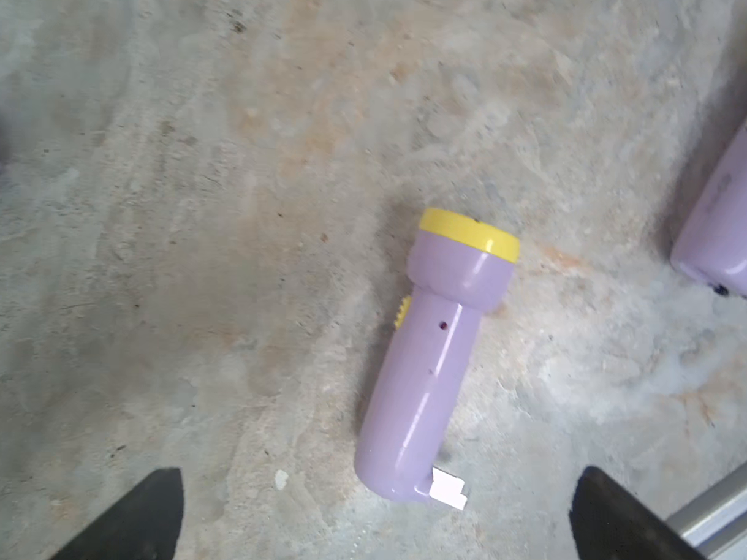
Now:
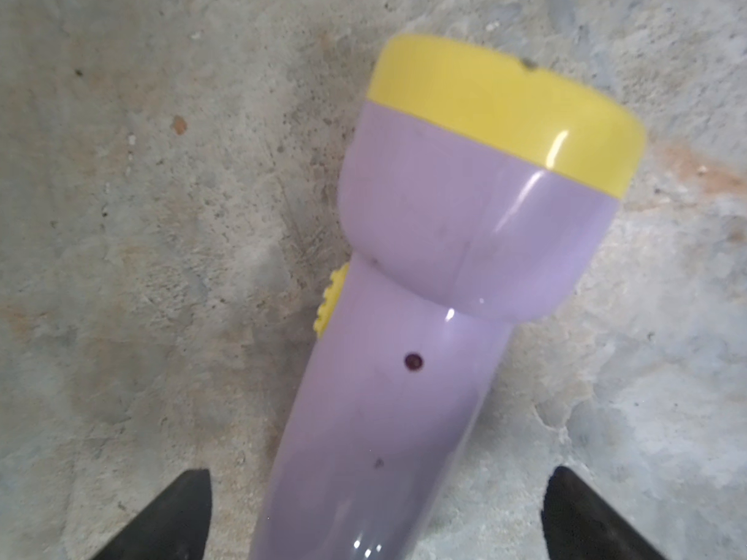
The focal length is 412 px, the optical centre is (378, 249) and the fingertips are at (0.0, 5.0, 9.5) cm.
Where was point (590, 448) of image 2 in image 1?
[529, 402]
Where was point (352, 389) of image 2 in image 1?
[416, 341]
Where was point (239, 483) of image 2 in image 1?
[338, 433]
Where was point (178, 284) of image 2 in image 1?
[315, 315]
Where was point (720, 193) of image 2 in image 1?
[570, 266]
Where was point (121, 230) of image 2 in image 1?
[289, 287]
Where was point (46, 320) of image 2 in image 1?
[242, 336]
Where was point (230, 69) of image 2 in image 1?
[349, 213]
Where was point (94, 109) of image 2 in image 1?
[284, 231]
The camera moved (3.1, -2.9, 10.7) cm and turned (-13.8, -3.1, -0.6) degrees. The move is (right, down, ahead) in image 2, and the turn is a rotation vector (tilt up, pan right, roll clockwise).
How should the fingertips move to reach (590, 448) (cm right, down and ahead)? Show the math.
Match in image 1: (529, 402)
Lens distortion: small
Without the rotation = (529, 402) rotated by (13.8, 3.1, 0.6) degrees = (544, 300)
Parallax in y = 300 - 448 = -148 px
Pixels from centre = 300 - 249 = 51 px
Depth = (focal length × move down - pixels from centre × move ahead) / parallax = (412 × (-2.9) - 51 × 10.7) / (-148) = (-1194.8 - 545.7) / (-148) = -1740.5 / (-148) = 11.8 cm
Right of the camera ≈ 6.1 cm
Down from the camera ≈ 5.4 cm
From the fingertips = (right, down, depth) - fingertips = (6.1, 5.4, 11.8) - (0.0, 5.0, 9.5) = (6.1, 0.4, 2.3) cm
Would closing now pinch that exact spot? no
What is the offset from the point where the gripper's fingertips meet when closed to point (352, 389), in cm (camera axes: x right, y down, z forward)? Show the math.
Match in image 1: (416, 341)
Lens distortion: small
Without the rotation = (416, 341) rotated by (13.8, 3.1, 0.6) degrees = (437, 241)
Parallax in y = 241 - 389 = -148 px
Pixels from centre = 241 - 249 = -8 px
Depth = (focal length × move down - pixels from centre × move ahead) / parallax = (412 × (-2.9) - (-8) × 10.7) / (-148) = (-1194.8 - (-85.6)) / (-148) = -1109.2 / (-148) = 7.5 cm
Right of the camera = (x - centre x) × depth / focal length = (352 - 378) × 7.5 / 412 = -0.5 cm
Down from the camera = (y - centre y) × depth / focal length = (389 - 249) × 7.5 / 412 = 2.5 cm
From the fingertips = (right, down, depth) - fingertips = (-0.5, 2.5, 7.5) - (0.0, 5.0, 9.5) = (-0.5, -2.5, -2.0) cm
Would closing now pinch that exact spot? no
